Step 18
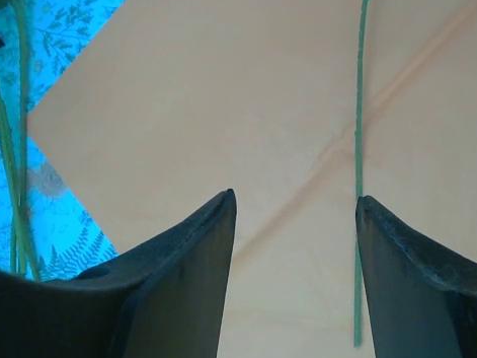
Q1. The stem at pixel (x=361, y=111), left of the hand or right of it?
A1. Right for the stem at pixel (x=361, y=111).

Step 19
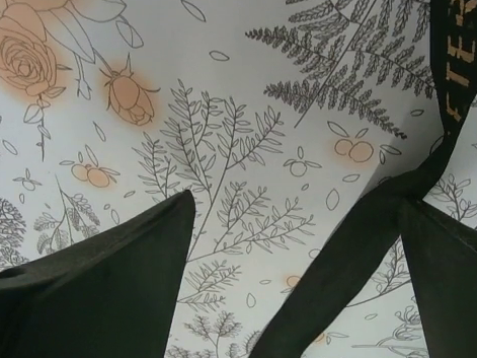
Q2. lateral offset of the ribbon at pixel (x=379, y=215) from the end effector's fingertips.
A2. Just about 3.2 cm to the right.

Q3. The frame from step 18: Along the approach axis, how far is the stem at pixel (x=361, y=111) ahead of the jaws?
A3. The stem at pixel (x=361, y=111) is 17.7 cm ahead.

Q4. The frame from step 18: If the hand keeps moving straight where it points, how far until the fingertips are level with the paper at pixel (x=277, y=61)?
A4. About 23.1 cm along the axis.

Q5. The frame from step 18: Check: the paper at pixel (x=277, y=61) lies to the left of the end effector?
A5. Yes

